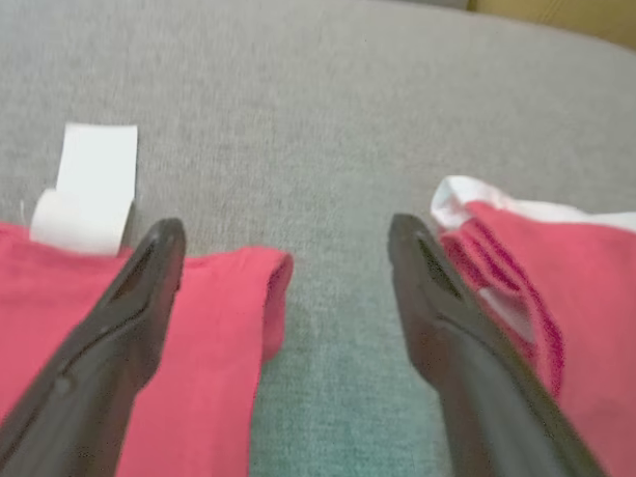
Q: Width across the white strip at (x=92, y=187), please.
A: ~2.7 cm.
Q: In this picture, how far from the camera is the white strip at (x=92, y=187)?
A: ~16.7 cm.
